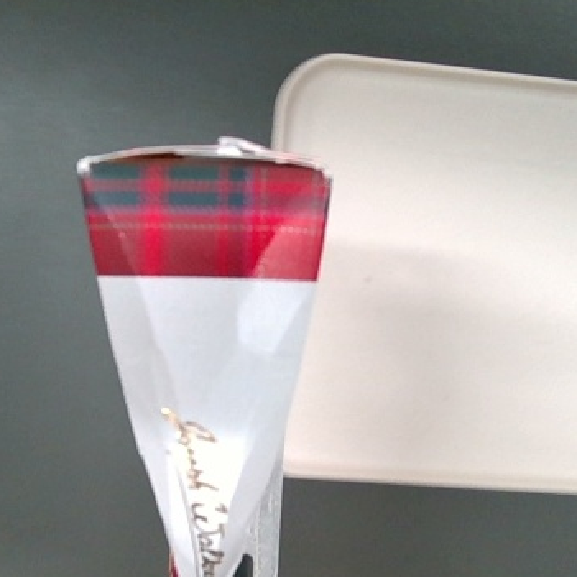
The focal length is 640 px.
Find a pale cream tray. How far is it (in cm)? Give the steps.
Position in the image: (548, 308)
Edge pixels: (515, 489), (539, 77)
Apparent span = sqrt((539 - 515)^2 + (489 - 77)^2) = 413 px
Real span ≈ 27.3 cm
Distance = focal length * real span / apparent span = 640 * 27.3 / 413 = 42.3 cm
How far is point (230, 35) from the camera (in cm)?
37.0
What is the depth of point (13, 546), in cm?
45.6
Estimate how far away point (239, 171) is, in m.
0.117
